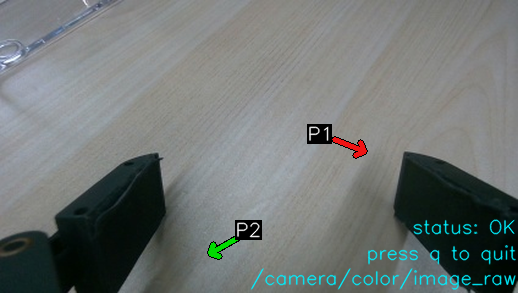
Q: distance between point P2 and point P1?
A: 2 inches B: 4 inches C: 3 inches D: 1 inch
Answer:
C
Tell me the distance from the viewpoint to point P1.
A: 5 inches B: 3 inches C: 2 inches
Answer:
A
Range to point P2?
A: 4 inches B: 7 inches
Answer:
A
